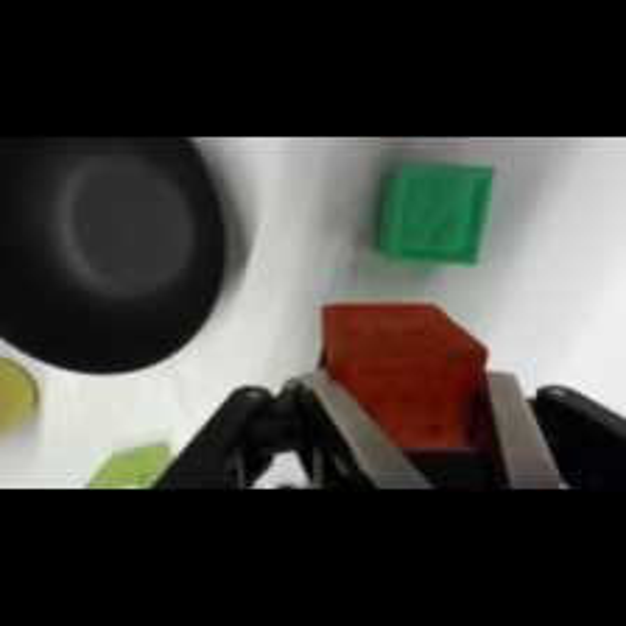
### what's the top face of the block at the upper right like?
recessed, with a raised rim

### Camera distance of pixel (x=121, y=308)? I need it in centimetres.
26.5 cm

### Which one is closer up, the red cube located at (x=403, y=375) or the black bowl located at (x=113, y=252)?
the red cube

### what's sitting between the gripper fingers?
a red block

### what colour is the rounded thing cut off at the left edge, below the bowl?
yellow

